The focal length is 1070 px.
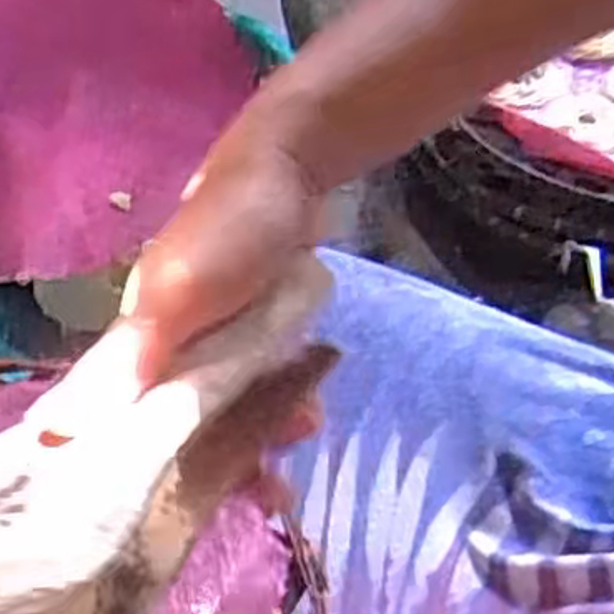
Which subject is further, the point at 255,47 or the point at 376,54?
the point at 255,47

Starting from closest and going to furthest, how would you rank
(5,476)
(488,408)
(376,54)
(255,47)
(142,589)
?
1. (5,476)
2. (142,589)
3. (376,54)
4. (488,408)
5. (255,47)

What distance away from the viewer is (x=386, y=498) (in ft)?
1.964

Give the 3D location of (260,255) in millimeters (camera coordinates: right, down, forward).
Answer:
(-16, -18, 367)

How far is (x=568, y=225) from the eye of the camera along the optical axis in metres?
0.834

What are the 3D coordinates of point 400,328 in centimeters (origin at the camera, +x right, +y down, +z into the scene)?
(5.6, 1.3, 64.2)

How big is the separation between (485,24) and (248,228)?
0.426 ft

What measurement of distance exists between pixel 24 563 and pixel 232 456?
110 millimetres

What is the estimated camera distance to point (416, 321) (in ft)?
2.113

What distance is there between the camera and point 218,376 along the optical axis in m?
0.359

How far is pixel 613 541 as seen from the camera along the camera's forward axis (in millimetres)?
564

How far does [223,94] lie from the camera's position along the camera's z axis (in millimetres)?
959

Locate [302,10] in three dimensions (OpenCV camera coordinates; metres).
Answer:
(-0.004, -0.279, 1.012)

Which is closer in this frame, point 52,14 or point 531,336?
point 531,336

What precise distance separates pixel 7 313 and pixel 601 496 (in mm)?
645

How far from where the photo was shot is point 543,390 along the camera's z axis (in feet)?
2.023

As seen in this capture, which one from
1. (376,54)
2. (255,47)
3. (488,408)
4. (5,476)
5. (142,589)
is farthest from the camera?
(255,47)

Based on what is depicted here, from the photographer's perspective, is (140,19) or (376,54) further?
(140,19)

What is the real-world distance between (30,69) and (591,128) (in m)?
0.509

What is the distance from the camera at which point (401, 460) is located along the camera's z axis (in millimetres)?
607

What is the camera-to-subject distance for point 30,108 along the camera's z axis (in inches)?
39.09

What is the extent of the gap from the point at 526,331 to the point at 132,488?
0.376 m

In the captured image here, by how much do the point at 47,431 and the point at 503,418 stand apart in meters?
0.341
